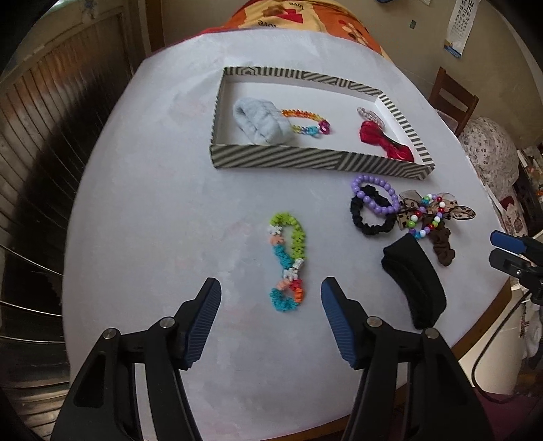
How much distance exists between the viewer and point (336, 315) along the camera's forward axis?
0.09m

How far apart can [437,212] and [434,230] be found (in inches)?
1.23

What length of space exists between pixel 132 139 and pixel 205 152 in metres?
0.13

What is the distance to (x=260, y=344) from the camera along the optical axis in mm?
161

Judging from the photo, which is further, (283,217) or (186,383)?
(283,217)

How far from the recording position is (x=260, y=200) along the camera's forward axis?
0.22 meters

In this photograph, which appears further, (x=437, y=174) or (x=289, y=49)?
(x=289, y=49)

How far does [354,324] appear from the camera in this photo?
7.5 cm

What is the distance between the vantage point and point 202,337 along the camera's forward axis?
0.08m

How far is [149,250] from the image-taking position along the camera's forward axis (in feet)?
0.59

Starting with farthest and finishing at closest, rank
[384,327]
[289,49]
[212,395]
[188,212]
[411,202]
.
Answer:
[289,49] > [411,202] > [188,212] > [212,395] > [384,327]

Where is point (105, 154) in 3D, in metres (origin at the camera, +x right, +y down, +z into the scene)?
(-0.244, -0.108, 0.219)

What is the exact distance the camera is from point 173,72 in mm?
316

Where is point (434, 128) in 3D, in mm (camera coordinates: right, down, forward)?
(451, -274, 393)

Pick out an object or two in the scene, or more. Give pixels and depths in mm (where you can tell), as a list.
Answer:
- pale blue scrunchie (261, 121): 226 mm
- striped tray (271, 159): 224 mm
- red bow (383, 139): 280 mm
- slatted wooden wall (51, 118)
- round table (152, 203): 201 mm
- green-and-teal woven bracelet (287, 261)

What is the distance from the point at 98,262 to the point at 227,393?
0.18m

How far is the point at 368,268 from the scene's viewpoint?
0.20 m

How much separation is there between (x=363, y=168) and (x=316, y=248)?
0.13 m
